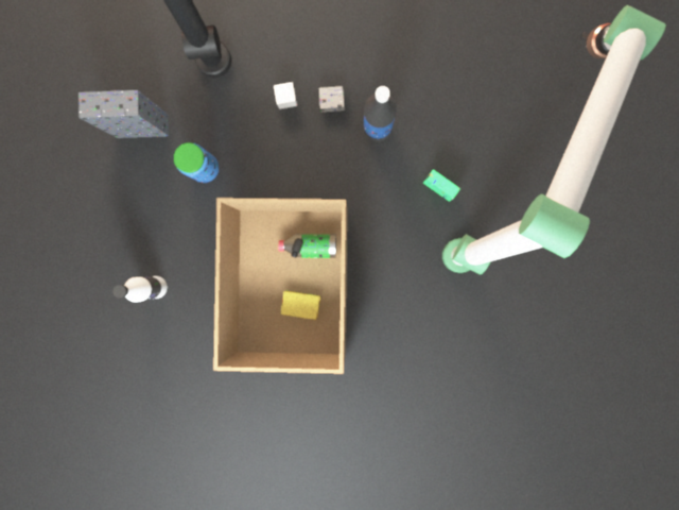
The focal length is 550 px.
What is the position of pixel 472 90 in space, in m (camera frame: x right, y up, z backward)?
(0.360, 0.443, -1.481)

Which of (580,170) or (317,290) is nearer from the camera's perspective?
(580,170)

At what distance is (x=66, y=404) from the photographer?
1505mm

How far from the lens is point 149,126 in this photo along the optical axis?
1404mm

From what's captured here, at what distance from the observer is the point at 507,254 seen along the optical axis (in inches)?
39.69

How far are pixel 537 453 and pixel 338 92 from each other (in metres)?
1.094

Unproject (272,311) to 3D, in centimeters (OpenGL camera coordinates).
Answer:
(-18.3, -15.4, -148.6)

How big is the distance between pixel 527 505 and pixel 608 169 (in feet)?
3.018

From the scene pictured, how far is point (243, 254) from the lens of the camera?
149.2cm

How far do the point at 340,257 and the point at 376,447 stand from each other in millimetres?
520

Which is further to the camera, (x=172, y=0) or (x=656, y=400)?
(x=656, y=400)

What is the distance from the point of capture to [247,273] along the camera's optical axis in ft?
4.890

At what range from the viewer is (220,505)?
1.486m

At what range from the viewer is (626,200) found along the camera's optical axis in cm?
146.2

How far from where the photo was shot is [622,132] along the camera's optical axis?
1.466 m

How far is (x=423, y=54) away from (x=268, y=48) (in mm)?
423

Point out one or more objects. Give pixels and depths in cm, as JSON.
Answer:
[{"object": "jar", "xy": [195, 163], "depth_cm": 135.5}, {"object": "box", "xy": [123, 114], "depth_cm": 129.8}, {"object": "cube", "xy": [285, 96], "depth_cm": 144.9}, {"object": "bottle", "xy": [379, 115], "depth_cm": 127.2}]

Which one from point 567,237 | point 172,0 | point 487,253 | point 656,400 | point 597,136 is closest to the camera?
point 567,237
